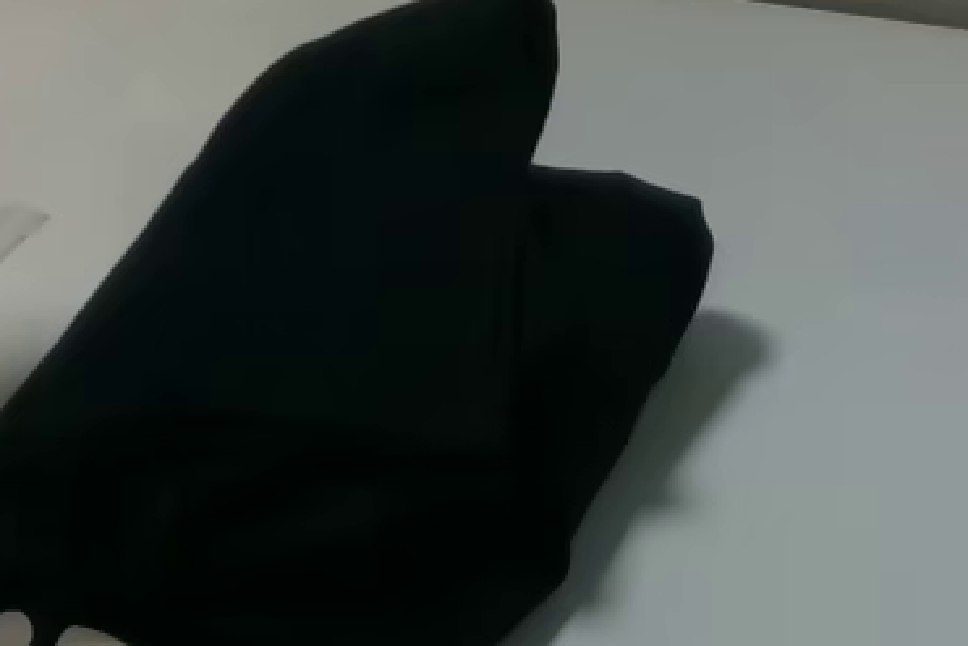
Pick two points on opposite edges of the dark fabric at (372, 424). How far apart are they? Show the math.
True size ≈ 16.7 cm
Endpoints: (141, 235), (560, 578)
Apparent size = √((560 − 141)² + (578 − 235)²) = 541 px
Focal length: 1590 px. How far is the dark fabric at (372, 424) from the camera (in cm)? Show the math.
Depth = focal length × true size / apparent size = 1590 × 16.7 / 541 = 49.1 cm
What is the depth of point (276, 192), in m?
0.473
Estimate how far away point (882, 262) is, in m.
0.573
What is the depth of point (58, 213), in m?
0.581
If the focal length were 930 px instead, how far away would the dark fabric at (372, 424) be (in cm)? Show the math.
Depth = focal length × true size / apparent size = 930 × 16.7 / 541 = 28.7 cm
